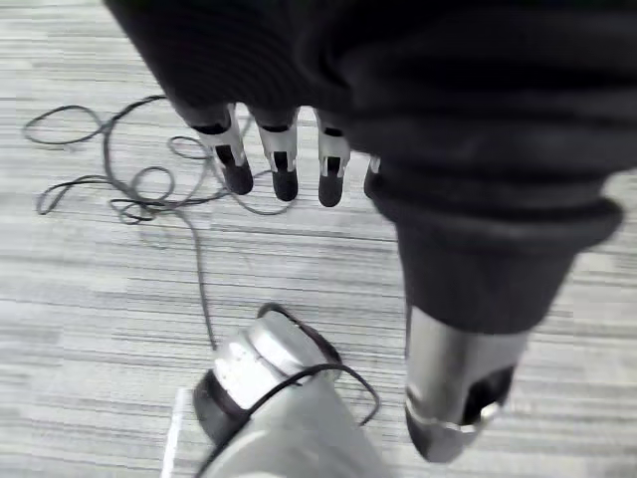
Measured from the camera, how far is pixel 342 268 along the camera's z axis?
1.949 ft

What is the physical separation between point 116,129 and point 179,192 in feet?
0.735

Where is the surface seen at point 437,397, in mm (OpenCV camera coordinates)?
(33, 44, 90)

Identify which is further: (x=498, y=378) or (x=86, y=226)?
(x=86, y=226)

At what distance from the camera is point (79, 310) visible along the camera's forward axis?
568mm

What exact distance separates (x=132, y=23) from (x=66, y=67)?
3.224 ft

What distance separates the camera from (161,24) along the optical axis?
6.2 centimetres

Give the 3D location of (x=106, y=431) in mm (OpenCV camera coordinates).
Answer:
(-371, 310, 507)

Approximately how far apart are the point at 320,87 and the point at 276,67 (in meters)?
0.013

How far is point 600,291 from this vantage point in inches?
22.72

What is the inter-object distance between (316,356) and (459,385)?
9.98 inches

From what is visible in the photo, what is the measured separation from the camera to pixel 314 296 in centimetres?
57.9

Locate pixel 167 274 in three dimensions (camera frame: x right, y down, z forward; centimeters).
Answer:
(-31.2, 5.1, 59.0)

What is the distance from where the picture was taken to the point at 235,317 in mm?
568

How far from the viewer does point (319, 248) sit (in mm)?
606

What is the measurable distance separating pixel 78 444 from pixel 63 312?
9.17 inches

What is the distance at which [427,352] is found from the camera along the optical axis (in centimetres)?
7.9

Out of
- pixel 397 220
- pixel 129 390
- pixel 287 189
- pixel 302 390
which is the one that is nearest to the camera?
pixel 397 220

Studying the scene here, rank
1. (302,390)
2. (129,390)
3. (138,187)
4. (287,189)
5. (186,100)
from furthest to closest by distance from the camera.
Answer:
(138,187)
(129,390)
(302,390)
(287,189)
(186,100)

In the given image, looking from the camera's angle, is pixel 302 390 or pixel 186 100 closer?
pixel 186 100

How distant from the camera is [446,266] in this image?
6.1 cm

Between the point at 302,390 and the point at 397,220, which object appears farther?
the point at 302,390

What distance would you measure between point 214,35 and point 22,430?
29.71 inches
